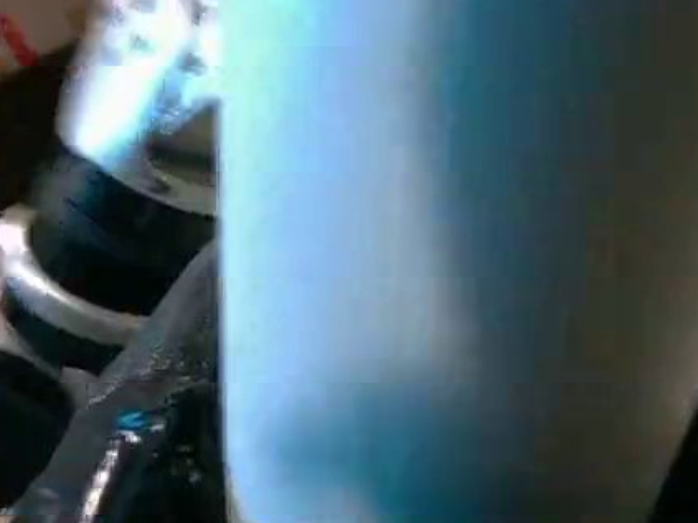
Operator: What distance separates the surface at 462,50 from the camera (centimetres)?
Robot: 4.1
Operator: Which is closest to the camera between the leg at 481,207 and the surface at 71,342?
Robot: leg at 481,207
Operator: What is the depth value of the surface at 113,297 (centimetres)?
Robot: 21.1
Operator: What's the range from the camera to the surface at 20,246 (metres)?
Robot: 0.217
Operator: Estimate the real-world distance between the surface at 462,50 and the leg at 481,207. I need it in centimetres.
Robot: 1.1
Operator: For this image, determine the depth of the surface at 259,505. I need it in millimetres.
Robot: 65
